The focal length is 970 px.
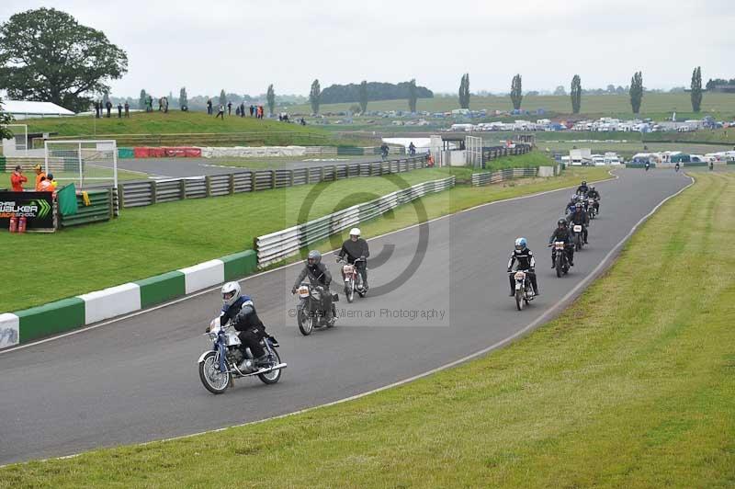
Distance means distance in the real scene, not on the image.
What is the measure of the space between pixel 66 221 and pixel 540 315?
1614 centimetres

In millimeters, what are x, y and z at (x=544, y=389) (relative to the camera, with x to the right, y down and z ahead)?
(2592, 2121, 14242)

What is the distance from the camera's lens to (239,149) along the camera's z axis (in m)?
76.4

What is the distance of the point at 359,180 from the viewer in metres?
55.5

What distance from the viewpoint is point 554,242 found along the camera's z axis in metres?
28.6

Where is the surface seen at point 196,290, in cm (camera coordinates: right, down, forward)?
(-455, 123, 2581)

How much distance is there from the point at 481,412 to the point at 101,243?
19675 millimetres

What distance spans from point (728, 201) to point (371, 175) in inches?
815

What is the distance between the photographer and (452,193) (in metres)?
58.3

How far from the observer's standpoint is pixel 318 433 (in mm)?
11781

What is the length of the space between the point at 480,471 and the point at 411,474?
0.68m

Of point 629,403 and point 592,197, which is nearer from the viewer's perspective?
point 629,403

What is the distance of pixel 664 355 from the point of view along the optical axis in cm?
1666

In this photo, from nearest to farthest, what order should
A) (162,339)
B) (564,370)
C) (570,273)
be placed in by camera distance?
(564,370) → (162,339) → (570,273)

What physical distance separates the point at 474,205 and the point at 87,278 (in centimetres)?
2820

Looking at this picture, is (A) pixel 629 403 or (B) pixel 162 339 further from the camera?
(B) pixel 162 339

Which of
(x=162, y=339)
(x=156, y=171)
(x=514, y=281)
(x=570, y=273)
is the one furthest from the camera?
(x=156, y=171)

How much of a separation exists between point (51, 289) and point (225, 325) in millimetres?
9433

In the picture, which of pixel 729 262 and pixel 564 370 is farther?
pixel 729 262

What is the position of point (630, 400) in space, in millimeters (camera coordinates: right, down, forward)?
(3420, 2023, 12625)

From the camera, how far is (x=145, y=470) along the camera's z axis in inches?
407

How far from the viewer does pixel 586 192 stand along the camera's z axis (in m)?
43.2

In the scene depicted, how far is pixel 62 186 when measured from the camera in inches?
1432
